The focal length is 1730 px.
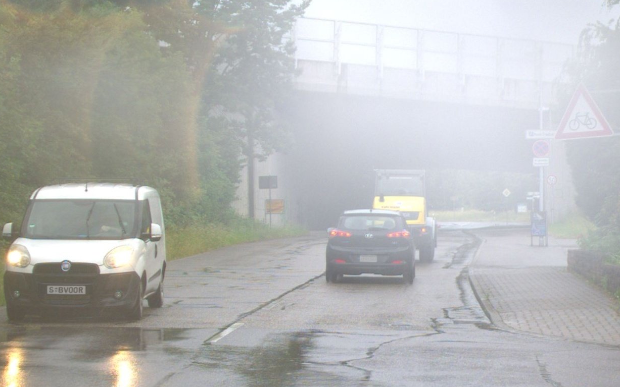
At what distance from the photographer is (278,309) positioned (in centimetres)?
2418

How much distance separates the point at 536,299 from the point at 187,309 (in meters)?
5.50

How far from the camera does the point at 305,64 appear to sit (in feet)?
257

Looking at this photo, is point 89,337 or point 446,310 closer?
point 89,337

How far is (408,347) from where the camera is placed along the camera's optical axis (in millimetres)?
17911

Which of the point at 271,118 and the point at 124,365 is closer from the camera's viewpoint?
the point at 124,365

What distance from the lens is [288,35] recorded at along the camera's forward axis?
78026 millimetres

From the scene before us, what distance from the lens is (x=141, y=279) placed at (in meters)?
21.9

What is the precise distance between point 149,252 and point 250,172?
5132 cm

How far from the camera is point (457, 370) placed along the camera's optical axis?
1582 cm

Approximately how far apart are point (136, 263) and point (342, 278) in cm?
1173

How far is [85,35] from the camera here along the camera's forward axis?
1835 inches

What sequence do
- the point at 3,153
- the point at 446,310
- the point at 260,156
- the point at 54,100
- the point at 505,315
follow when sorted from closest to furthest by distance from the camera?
the point at 505,315 → the point at 446,310 → the point at 3,153 → the point at 54,100 → the point at 260,156

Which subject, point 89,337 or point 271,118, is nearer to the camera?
point 89,337

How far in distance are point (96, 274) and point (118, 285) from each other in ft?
1.08

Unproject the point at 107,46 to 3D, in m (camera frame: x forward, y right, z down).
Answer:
(49.58, -5.75, -4.15)

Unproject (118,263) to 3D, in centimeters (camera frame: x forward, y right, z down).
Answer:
(2179, -239, 87)

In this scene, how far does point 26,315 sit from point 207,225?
33.2 metres

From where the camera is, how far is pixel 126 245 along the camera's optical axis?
22.3m

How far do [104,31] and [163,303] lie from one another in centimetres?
2540

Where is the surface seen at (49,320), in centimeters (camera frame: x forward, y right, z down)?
(2147, -321, 156)

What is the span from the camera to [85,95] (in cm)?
4706

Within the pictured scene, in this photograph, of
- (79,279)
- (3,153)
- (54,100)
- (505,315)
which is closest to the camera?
(79,279)
